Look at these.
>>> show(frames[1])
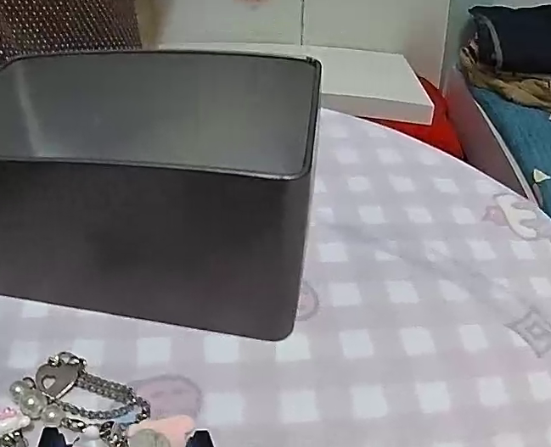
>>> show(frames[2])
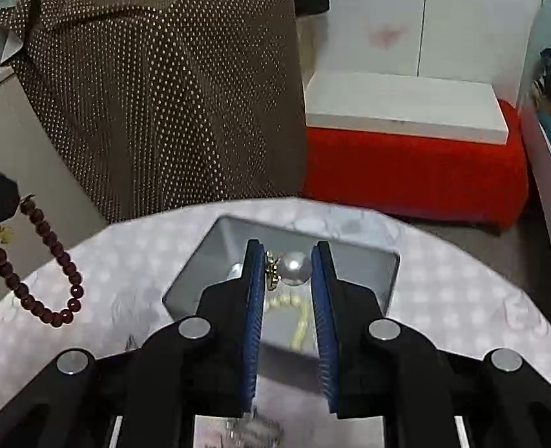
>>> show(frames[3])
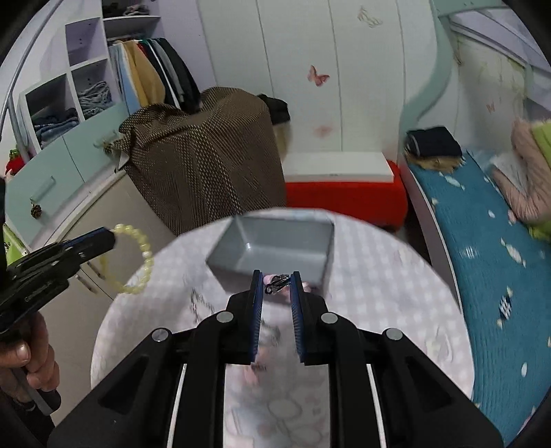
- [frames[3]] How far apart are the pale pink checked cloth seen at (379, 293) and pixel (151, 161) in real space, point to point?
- 832 mm.
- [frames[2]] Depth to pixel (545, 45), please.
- 958 mm.
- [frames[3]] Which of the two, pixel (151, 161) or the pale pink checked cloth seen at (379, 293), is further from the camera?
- Pixel (151, 161).
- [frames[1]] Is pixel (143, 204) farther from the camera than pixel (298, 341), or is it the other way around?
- Pixel (298, 341).
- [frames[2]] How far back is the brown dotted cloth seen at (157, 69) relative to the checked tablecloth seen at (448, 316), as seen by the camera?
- 304 mm.
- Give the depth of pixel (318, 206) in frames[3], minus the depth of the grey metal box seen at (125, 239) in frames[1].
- 999 mm.
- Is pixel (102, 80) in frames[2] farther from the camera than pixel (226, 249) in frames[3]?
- Yes.
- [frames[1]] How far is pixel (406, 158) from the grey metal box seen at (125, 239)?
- 175 mm.
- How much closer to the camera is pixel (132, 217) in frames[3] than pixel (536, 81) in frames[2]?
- 210 mm.
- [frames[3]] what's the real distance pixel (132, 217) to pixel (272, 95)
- 1013 mm.
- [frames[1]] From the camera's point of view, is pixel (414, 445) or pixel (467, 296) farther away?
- Pixel (467, 296).
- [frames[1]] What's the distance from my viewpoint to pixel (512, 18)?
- 1034 mm.
